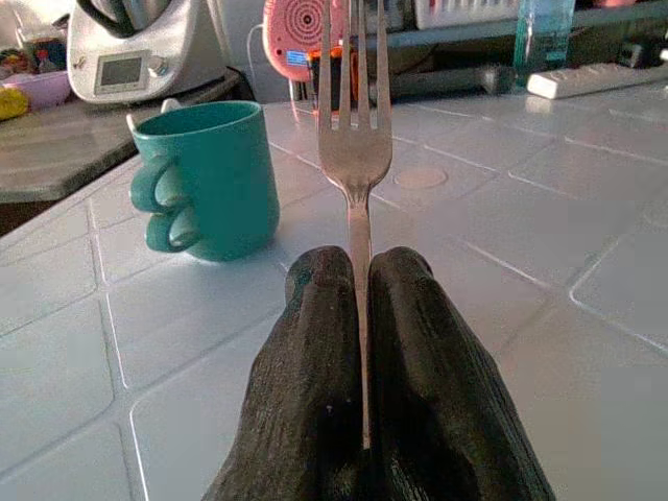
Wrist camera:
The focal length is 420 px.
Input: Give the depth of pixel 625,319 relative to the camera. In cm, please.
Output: 19.7 cm
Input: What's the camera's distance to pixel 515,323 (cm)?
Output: 20.3 cm
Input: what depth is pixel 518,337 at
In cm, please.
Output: 19.5 cm
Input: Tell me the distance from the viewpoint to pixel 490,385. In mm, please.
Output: 61 mm
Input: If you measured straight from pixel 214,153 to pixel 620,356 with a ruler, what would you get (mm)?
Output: 217 mm
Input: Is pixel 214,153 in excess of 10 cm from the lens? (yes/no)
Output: yes
